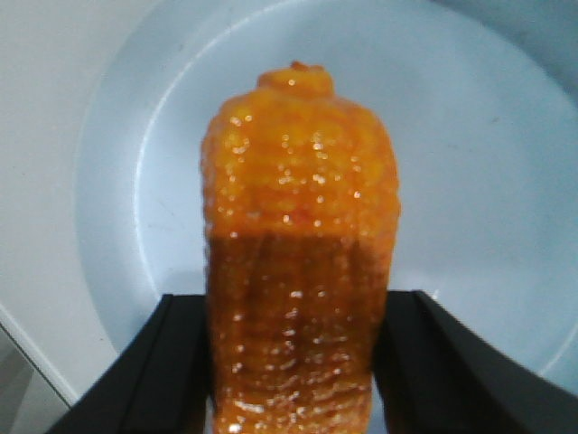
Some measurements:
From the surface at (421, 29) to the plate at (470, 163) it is 4.2 cm.
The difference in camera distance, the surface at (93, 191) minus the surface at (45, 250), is -3.1 cm.
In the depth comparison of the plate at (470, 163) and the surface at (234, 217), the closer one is the surface at (234, 217).
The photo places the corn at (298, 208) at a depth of 8.6 cm.
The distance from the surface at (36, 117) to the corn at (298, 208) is 13.6 cm.
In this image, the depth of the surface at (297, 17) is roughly 13.6 cm.
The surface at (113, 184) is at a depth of 16.1 cm.
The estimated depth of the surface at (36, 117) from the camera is 17.3 cm.
